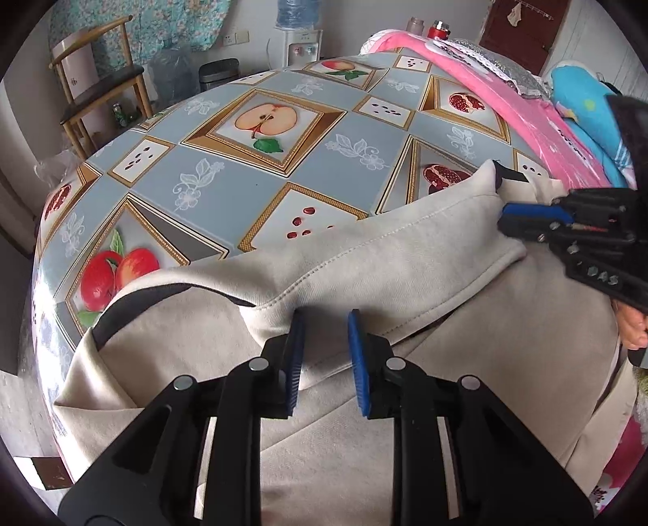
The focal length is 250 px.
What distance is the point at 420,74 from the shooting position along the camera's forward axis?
32.4 cm

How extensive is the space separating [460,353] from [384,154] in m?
0.18

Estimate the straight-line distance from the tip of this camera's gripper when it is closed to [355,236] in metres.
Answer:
0.05

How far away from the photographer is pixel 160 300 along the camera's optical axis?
116mm

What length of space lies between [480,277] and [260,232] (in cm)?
14.7

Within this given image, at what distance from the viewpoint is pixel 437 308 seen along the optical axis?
127mm

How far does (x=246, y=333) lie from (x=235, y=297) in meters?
0.03

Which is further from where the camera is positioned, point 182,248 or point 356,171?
point 356,171

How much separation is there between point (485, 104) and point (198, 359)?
47.1 centimetres

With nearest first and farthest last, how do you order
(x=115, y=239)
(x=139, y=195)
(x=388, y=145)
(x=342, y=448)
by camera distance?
(x=342, y=448), (x=115, y=239), (x=139, y=195), (x=388, y=145)

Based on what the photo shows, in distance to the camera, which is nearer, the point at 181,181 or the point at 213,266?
the point at 213,266

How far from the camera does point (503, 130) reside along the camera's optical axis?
10.00 inches

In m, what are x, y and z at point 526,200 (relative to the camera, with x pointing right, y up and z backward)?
(0.209, 0.059, -0.192)

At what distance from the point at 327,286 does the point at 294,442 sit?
7.7 cm

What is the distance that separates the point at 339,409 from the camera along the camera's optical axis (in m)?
0.10

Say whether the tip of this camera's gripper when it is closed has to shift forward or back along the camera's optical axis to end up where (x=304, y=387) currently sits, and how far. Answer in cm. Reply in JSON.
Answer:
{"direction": "back", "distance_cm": 2.2}

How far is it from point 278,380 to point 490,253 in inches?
5.89

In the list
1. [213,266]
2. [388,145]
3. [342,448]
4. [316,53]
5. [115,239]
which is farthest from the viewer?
[316,53]

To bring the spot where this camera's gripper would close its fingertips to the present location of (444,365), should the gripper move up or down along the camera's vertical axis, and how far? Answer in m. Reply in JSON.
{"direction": "down", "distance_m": 0.022}

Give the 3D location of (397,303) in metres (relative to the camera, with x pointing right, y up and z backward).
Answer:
(0.037, -0.024, -0.124)

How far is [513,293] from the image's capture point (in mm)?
138

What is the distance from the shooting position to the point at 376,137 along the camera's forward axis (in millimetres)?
232

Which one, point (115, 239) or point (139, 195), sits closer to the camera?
point (115, 239)

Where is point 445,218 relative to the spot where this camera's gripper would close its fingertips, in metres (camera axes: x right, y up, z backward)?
(0.074, 0.059, -0.010)

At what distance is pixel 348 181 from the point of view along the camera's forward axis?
0.636 feet

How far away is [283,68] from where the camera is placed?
0.31 metres

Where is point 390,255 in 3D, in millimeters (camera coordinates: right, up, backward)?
(34, 1, -128)
